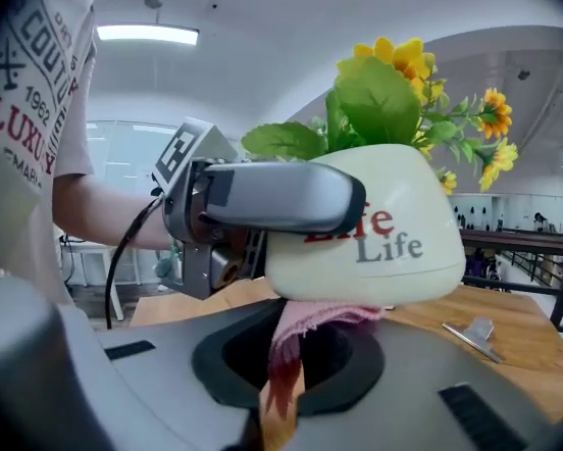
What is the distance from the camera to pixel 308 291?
2.92 inches

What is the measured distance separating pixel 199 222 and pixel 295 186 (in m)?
0.080

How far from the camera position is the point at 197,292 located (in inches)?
4.48

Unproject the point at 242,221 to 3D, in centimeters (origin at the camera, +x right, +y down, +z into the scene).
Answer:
(-2.2, -0.2, 8.6)

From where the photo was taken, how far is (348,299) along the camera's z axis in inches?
2.30

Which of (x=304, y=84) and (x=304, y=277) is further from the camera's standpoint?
(x=304, y=84)

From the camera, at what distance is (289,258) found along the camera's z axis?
9.1 cm

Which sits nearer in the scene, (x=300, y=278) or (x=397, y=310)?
(x=300, y=278)

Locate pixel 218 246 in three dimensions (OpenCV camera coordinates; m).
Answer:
(-0.048, 0.016, 0.116)

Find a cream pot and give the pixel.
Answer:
[375, 249]

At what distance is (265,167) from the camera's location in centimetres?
8.2

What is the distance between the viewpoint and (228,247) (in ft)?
0.386

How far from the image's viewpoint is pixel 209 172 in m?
0.100

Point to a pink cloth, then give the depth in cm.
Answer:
(309, 324), 6.1 cm

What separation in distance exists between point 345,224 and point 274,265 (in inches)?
1.98

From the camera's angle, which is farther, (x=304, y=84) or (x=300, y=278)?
(x=304, y=84)

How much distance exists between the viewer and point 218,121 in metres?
2.231

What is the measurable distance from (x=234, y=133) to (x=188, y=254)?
2.902 meters

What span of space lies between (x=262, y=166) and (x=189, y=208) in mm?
68

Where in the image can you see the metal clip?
(472, 334)
